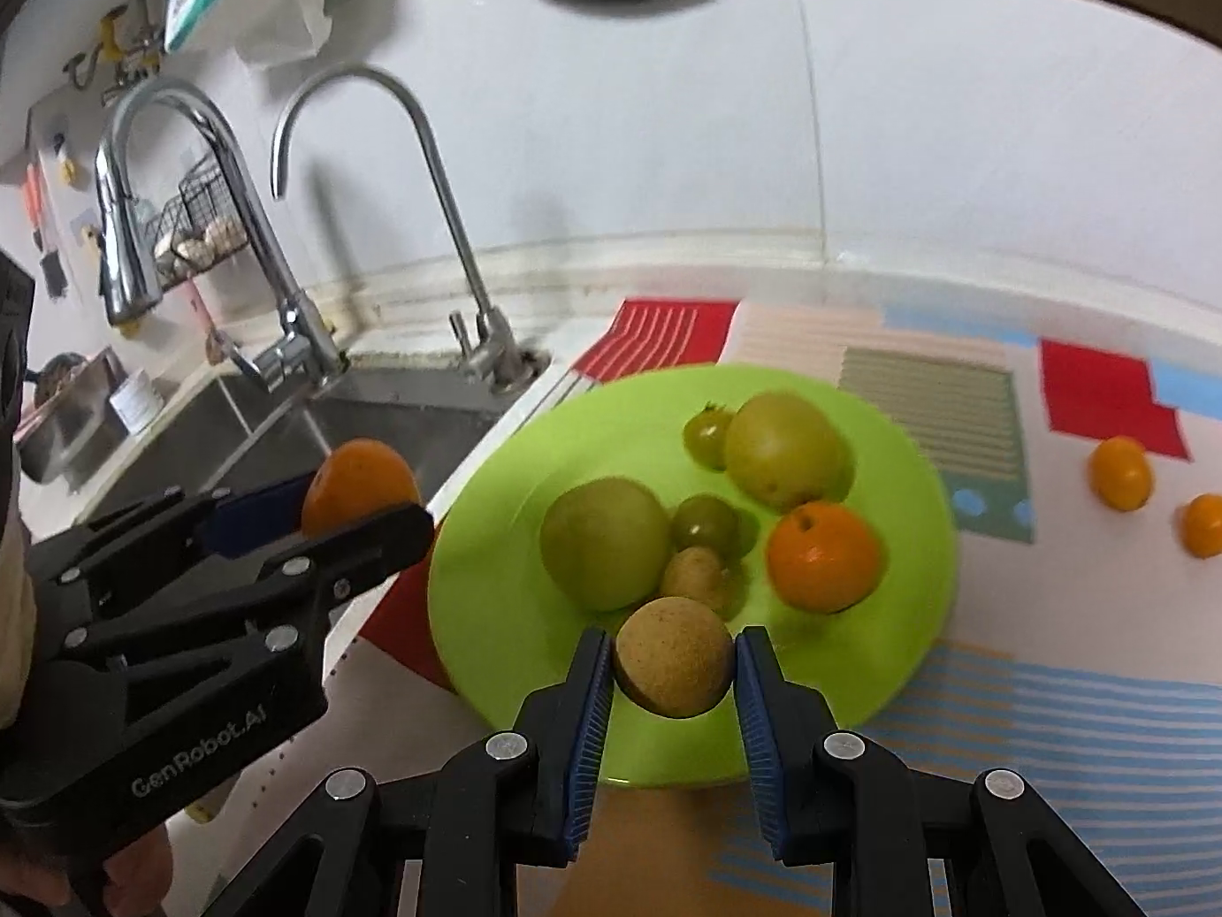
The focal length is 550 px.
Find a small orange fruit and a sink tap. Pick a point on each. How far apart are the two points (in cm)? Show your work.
Small orange fruit: pixel (824, 552), depth ≈ 17.6 cm
Sink tap: pixel (303, 336), depth ≈ 45.0 cm
Gap across the image ≈ 46.7 cm
Depth gap = 45.0 - 17.6 = 27.4 cm
Distance = √(gap across the image² + depth gap²) = √(46.7² + 27.4²) = 54.1 cm
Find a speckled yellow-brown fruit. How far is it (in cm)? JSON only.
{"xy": [672, 647], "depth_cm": 10.9}
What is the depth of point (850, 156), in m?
0.28
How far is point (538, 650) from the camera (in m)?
0.20
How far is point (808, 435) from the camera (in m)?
0.21
